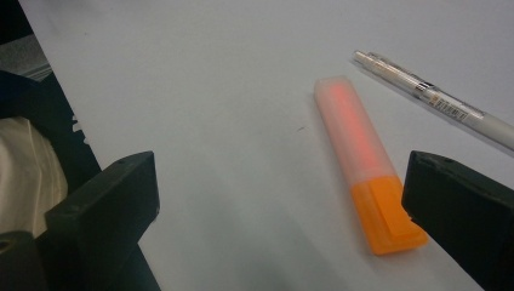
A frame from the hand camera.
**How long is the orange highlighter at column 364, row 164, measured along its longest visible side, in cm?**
Somewhere around 11.3 centimetres.

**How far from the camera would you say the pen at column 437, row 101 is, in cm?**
Looks like 18.0 centimetres.

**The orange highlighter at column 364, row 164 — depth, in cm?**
The camera is 14.9 centimetres from the orange highlighter at column 364, row 164.

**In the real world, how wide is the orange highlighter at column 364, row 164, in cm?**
Around 2.8 centimetres, I'd say.

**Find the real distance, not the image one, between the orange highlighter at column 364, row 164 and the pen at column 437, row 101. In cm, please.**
Somewhere around 8.1 centimetres.

